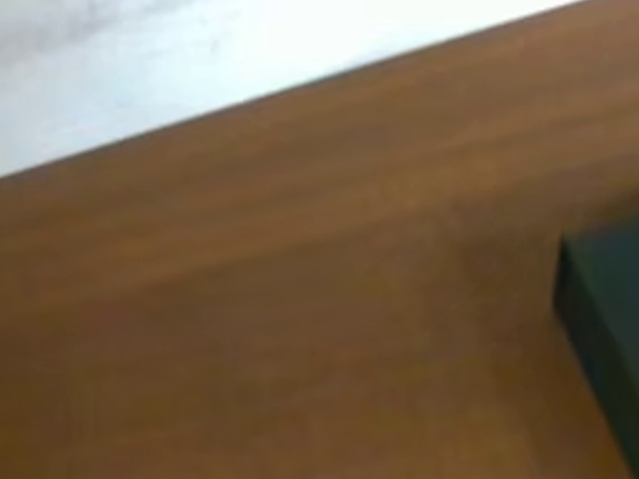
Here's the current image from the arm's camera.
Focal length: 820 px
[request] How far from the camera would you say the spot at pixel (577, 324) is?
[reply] 50.7 centimetres
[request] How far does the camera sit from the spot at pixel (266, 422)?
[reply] 53.8 centimetres
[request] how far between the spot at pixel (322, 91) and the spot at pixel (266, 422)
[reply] 28.2 centimetres
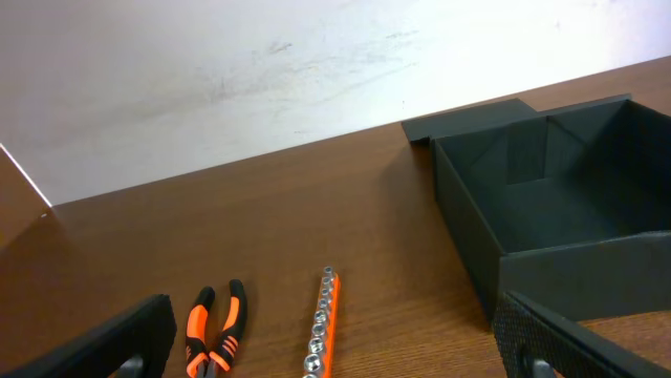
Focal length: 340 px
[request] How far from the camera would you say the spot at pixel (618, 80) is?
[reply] 55.6 centimetres
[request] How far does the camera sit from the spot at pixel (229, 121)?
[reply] 59.7 centimetres
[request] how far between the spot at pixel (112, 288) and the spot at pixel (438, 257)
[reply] 37.6 centimetres
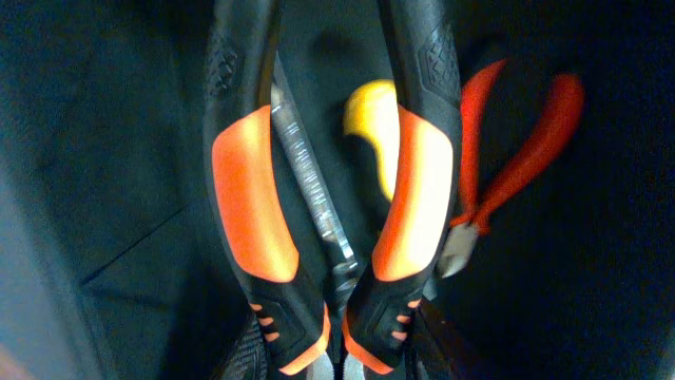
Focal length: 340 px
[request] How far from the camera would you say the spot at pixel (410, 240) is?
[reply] 7.2 centimetres
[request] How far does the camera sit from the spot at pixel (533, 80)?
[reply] 14.6 centimetres
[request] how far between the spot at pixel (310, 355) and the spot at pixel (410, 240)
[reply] 3.8 centimetres
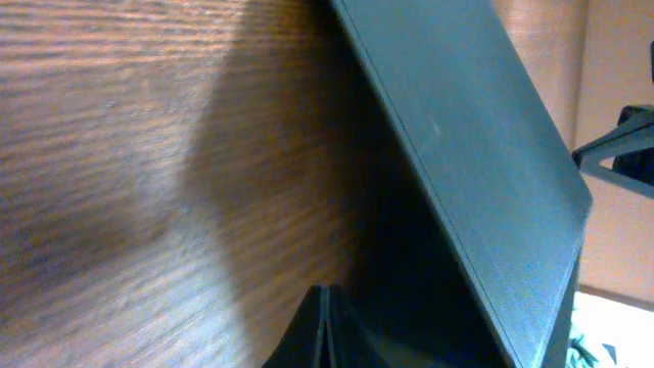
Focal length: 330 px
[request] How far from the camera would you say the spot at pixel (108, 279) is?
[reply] 8.9 centimetres
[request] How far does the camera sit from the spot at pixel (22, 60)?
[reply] 7.2 centimetres
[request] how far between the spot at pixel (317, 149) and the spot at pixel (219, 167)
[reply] 4.7 centimetres
